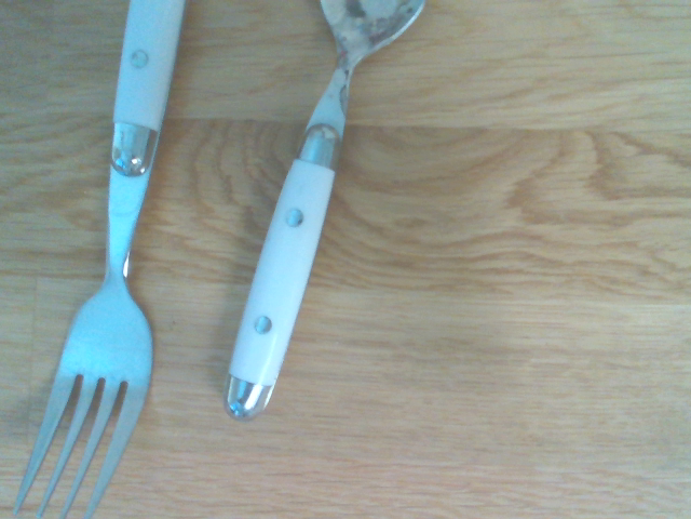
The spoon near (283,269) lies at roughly 18.6 centimetres from the camera.
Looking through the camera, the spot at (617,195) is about 20.0 centimetres away.
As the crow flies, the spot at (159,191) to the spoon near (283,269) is 5.0 centimetres.
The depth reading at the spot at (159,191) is 20.3 centimetres.
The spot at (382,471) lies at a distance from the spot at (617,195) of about 11.0 centimetres.
